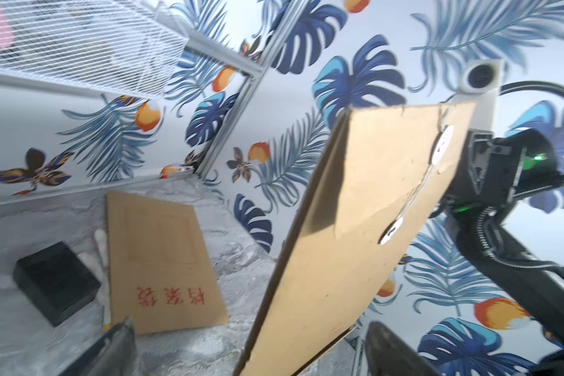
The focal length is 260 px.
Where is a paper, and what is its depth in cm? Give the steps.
Location: (164, 281)
Endpoints: (110, 263), (208, 257)
Size in pixels = √((208 - 110)² + (263 - 257)²) = 98 px
True size ≈ 22.3 cm
Distance from the camera = focal length · true size / size in pixels = 260 · 22.3 / 98 = 59.2 cm
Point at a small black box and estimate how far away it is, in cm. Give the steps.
Location: (52, 276)
Endpoints: (32, 254), (80, 308)
Size in pixels = √((80 - 32)² + (308 - 254)²) = 72 px
True size ≈ 10.7 cm
Distance from the camera = focal length · true size / size in pixels = 260 · 10.7 / 72 = 38.6 cm
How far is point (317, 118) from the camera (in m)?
0.78
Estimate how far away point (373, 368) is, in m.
0.09
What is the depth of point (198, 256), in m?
0.65
